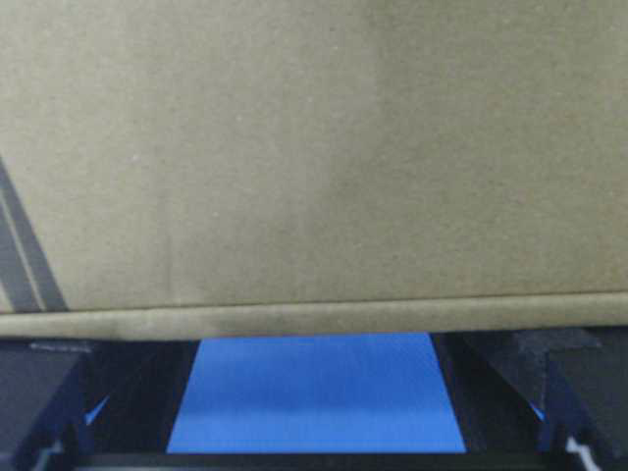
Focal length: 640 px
- point (232, 439) to point (209, 444) straight line (m): 0.007
- camera depth of point (232, 439) (m): 0.198
- measured depth of point (337, 432) (m): 0.198
- depth of point (209, 444) (m): 0.197
- farther from lens, point (82, 322) or point (276, 399): point (276, 399)
- point (366, 412) depth (m): 0.198
